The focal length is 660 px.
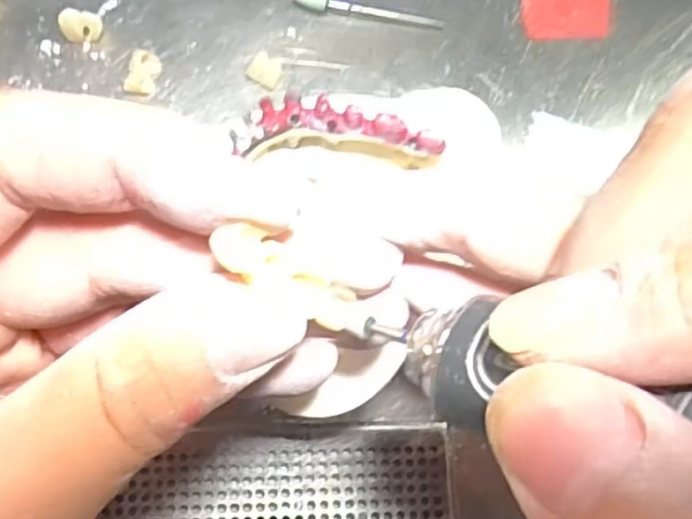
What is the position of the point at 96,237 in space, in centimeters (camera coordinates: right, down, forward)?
(-4.3, -0.4, 11.0)

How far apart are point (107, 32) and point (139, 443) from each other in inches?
5.92

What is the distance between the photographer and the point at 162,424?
100mm

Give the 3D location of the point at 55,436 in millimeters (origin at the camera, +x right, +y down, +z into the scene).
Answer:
(-43, 26, 92)

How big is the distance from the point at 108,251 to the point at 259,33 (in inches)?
4.78

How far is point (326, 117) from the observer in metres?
0.154

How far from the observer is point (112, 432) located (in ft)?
0.311

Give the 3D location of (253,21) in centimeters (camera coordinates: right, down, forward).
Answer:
(-2.9, -7.3, 21.1)

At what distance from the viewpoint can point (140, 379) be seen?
98 mm

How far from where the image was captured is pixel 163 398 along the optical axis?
0.325 ft

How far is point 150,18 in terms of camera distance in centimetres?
20.8

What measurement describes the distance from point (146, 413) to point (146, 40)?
14.5 centimetres

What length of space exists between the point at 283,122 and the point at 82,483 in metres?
0.091

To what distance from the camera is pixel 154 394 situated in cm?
9.8

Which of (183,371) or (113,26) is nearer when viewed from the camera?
(183,371)

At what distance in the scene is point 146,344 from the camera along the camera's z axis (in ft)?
0.325

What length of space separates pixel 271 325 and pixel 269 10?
5.43 inches

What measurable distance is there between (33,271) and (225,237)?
38 mm

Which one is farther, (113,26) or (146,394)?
(113,26)

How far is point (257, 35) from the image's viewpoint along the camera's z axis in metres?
0.210
